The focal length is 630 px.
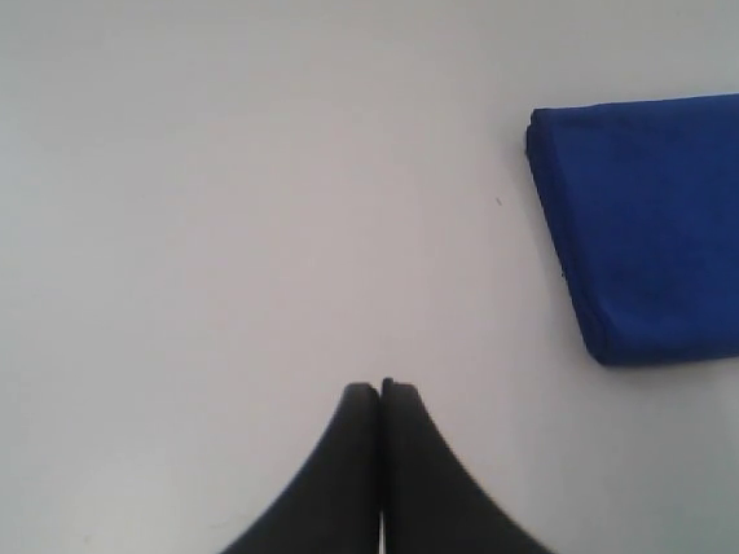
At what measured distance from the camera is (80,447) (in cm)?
31.9

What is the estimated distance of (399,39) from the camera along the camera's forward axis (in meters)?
0.470

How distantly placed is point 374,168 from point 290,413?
0.168m

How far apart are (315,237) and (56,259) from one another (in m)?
0.150

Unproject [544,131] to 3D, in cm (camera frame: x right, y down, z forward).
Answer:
(11.0, -9.2, 40.0)

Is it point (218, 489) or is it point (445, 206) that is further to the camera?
point (445, 206)

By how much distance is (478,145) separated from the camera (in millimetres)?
422

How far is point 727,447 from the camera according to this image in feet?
1.063

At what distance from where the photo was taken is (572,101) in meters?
0.441

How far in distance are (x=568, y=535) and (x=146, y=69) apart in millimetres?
395

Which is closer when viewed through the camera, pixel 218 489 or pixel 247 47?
pixel 218 489

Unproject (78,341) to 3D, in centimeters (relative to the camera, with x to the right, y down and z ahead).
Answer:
(-15.7, 3.4, 34.8)

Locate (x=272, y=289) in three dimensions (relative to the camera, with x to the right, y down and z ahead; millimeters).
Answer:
(-56, 7, 366)

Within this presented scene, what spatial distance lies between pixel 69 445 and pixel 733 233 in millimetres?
376

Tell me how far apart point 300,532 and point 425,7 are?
1.575 feet

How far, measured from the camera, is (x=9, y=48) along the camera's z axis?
1.503 ft

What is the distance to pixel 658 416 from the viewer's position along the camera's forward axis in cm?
33.2

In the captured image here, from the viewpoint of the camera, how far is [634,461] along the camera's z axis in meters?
0.320

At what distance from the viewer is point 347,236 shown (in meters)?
0.385

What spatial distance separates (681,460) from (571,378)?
0.207 feet

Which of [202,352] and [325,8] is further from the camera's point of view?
[325,8]
